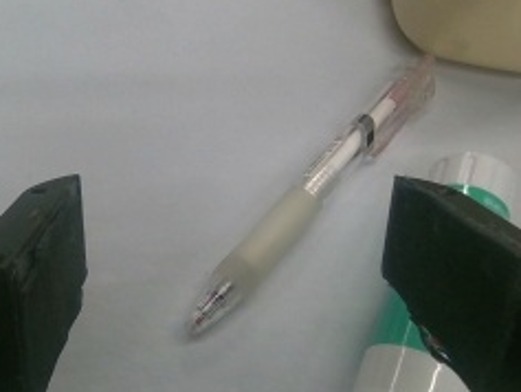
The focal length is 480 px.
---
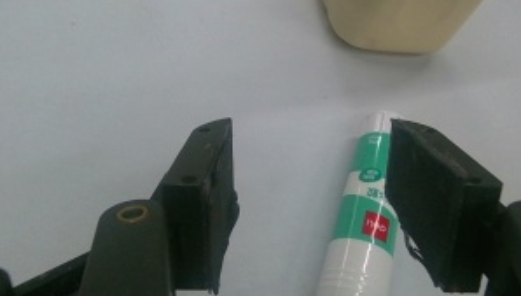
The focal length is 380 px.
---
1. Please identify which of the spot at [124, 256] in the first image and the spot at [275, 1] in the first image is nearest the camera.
the spot at [124, 256] in the first image
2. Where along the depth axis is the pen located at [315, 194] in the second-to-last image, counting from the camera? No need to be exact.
about 158mm
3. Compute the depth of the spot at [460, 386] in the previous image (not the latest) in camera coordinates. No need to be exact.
about 118mm
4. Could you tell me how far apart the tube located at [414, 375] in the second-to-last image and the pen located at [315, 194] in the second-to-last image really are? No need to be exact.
about 61mm
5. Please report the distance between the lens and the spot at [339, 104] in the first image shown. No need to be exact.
about 186mm
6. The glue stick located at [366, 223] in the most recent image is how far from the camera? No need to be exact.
about 148mm
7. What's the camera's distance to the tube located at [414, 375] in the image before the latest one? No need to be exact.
about 117mm
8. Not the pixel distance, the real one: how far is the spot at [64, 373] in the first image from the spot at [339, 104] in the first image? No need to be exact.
about 133mm
